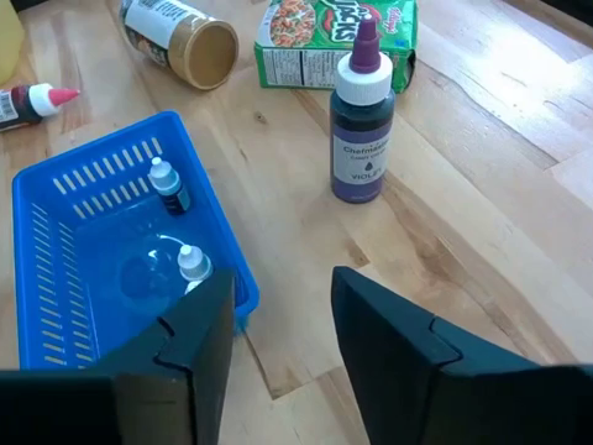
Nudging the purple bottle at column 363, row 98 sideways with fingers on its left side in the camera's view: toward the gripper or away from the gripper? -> away from the gripper
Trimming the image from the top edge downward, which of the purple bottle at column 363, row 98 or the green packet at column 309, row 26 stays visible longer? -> the purple bottle
